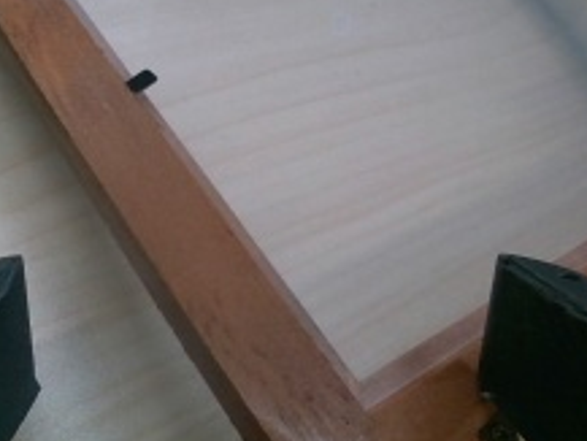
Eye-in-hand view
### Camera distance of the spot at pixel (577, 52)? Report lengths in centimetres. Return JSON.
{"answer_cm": 28.9}

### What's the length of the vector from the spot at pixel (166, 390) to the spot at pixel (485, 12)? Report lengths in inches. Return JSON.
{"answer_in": 8.6}

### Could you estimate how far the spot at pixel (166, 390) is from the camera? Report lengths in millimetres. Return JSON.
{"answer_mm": 126}

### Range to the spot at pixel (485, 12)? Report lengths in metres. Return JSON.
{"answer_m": 0.270}

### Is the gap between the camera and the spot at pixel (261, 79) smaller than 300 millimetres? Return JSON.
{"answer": true}

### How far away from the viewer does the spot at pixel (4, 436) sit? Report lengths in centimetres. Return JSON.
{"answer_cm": 7.5}

